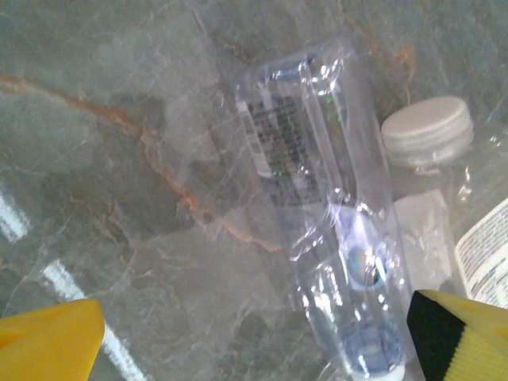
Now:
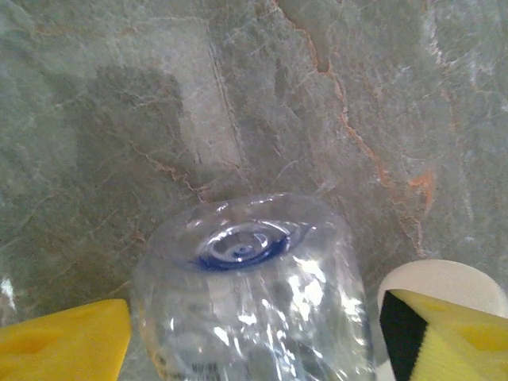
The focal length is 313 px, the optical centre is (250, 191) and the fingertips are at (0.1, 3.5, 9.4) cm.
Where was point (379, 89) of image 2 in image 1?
out of view
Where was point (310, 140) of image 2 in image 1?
[318, 23]
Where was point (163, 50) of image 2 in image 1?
out of view
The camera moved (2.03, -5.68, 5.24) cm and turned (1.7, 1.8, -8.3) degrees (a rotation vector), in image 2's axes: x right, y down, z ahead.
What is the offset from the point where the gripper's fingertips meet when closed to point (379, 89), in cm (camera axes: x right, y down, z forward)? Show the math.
Match in image 1: out of view, so can't triangulate
Depth ≈ 11.3 cm
Right of the camera = (x - centre x) · depth / focal length = (379 - 250) · 11.3 / 313 = 4.7 cm
Down from the camera = (y - centre y) · depth / focal length = (89 - 191) · 11.3 / 313 = -3.7 cm
Offset = (right, down, depth) - fingertips = (4.7, -3.7, 11.3) - (0.1, 3.5, 9.4) = (4.6, -7.2, 1.9) cm
Would the fingertips close on that exact spot? no
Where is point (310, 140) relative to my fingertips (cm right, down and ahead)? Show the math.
Match in image 1: (318, 23)
Lens distortion: small
Without the rotation = (318, 23) rotated by (-1.7, -1.8, 8.3) degrees = (329, 46)
Shift in y = 46 - 140 = -94 px
Pixels from centre = 46 - 191 = -145 px
Depth = (focal length · move down - pixels from centre · move ahead) / shift = (313 · (-5.68) - (-145) · 5.24) / (-94) = (-1777.84 - (-759.8)) / (-94) = -1018.04 / (-94) = 10.8 cm
Right of the camera = (x - centre x) · depth / focal length = (310 - 250) · 10.8 / 313 = 2.1 cm
Down from the camera = (y - centre y) · depth / focal length = (140 - 191) · 10.8 / 313 = -1.8 cm
Offset = (right, down, depth) - fingertips = (2.1, -1.8, 10.8) - (0.1, 3.5, 9.4) = (2.0, -5.3, 1.4) cm
Would the fingertips close on that exact spot? no
